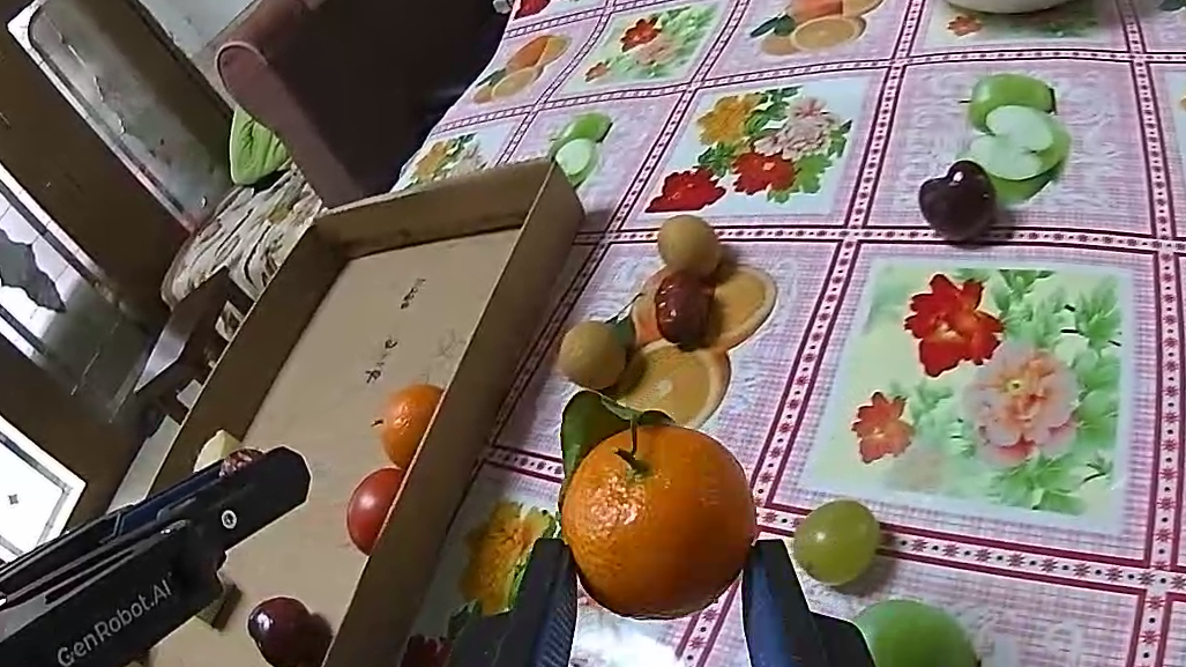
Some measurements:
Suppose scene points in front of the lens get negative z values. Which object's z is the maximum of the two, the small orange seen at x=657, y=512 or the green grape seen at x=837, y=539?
the small orange
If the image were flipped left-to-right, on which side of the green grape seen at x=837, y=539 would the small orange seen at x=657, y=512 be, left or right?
right
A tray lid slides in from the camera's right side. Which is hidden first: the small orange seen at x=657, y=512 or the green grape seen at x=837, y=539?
the green grape
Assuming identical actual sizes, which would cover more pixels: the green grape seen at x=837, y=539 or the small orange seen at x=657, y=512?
the small orange
